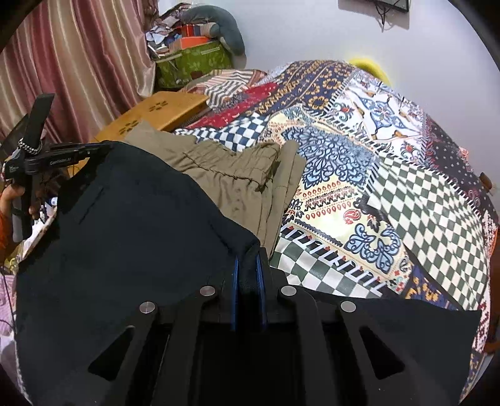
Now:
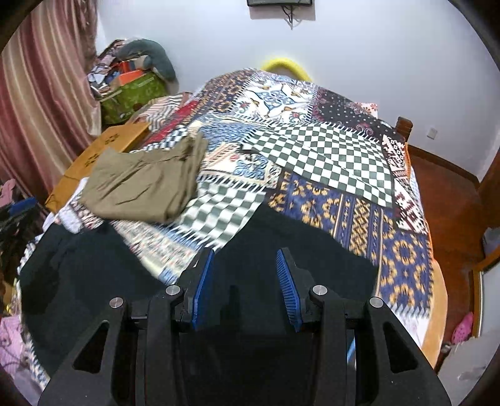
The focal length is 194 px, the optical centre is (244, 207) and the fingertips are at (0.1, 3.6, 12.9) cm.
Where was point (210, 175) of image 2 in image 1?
[305, 234]
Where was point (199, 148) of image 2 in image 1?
[291, 172]
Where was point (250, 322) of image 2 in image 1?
out of view
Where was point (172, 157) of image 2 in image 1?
[243, 176]
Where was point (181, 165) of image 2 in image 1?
[261, 201]
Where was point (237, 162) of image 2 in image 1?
[355, 228]
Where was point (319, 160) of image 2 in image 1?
[442, 243]
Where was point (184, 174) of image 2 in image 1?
[263, 217]
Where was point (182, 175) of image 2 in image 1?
[260, 220]
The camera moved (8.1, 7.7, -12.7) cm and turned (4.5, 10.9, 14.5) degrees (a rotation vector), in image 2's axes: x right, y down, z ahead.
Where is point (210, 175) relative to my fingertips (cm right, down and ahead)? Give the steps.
Match in image 1: (305, 234)
Lens distortion: small
With the camera's turn undone = (305, 234) rotated by (-4.5, -10.9, -14.5) degrees = (274, 237)
Disparity in x = 274 - 210 = 64 px
Pixels from centre = 274 - 244 = 30 px
Depth = (focal length * move right - pixels from centre * move ahead) / disparity = (194 * 8.1 - 30 * (-12.7)) / 64 = (1571.4 - (-381)) / 64 = 1952.4 / 64 = 30.5 cm
Right of the camera ≈ -5.4 cm
Down from the camera ≈ -5.2 cm
From the fingertips = (right, down, depth) - fingertips = (-5.4, -5.2, 30.5) - (0.1, 3.6, 12.9) = (-5.5, -8.8, 17.6) cm
Would the fingertips close on that exact spot? no
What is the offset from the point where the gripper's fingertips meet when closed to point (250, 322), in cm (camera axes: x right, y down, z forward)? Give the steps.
Match in image 1: out of view, so can't triangulate
Depth ≈ 15.6 cm
Right of the camera ≈ 0.6 cm
Down from the camera ≈ 10.6 cm
From the fingertips = (right, down, depth) - fingertips = (0.6, 10.6, 15.6) - (0.1, 3.6, 12.9) = (0.5, 7.0, 2.7) cm
Would the fingertips close on that exact spot? no
